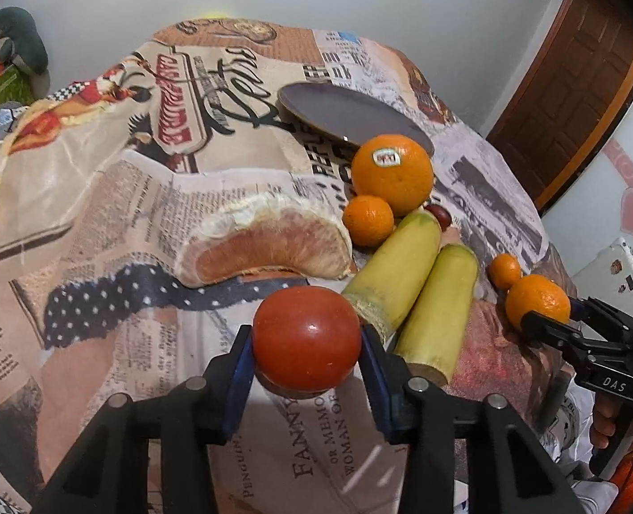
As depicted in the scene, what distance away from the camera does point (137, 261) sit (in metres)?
0.13

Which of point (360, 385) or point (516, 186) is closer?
point (360, 385)

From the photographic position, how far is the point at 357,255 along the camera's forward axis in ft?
0.62

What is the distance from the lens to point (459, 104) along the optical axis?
1.61 metres

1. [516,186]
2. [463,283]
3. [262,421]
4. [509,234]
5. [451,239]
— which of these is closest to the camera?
[262,421]

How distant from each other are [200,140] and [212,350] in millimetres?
190

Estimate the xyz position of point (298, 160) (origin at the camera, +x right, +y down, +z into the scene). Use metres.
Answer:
(-0.016, -0.086, 0.232)

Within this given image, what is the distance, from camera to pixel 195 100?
0.26 meters

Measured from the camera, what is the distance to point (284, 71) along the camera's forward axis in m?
0.37

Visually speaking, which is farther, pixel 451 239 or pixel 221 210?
pixel 451 239

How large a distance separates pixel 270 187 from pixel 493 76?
2.22m

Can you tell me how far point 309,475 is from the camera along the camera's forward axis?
0.10 metres

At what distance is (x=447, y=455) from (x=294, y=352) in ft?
0.20

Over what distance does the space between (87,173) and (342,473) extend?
0.939ft

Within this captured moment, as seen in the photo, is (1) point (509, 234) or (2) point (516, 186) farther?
(2) point (516, 186)

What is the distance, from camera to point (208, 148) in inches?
8.53

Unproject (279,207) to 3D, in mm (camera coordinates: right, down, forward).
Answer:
(-20, -27, 151)

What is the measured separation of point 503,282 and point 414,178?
0.408ft

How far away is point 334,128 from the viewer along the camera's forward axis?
0.28 m

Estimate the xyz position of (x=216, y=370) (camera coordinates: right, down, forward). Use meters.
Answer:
(-0.033, 0.038, 0.081)

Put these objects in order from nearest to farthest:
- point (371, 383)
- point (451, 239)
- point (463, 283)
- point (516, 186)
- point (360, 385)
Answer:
point (371, 383), point (360, 385), point (463, 283), point (451, 239), point (516, 186)

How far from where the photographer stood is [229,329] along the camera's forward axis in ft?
0.44

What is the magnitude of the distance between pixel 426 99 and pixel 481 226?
336 mm
